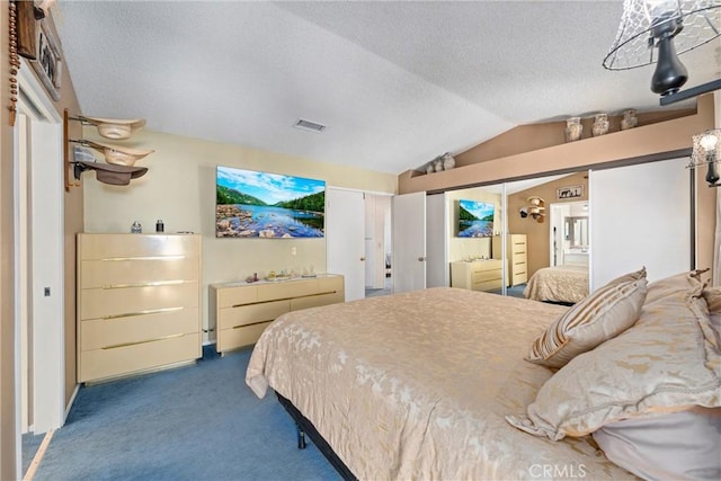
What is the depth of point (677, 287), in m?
1.491
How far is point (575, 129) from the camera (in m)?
3.562
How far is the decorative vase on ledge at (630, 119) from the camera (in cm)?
324.8
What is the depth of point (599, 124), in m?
3.379
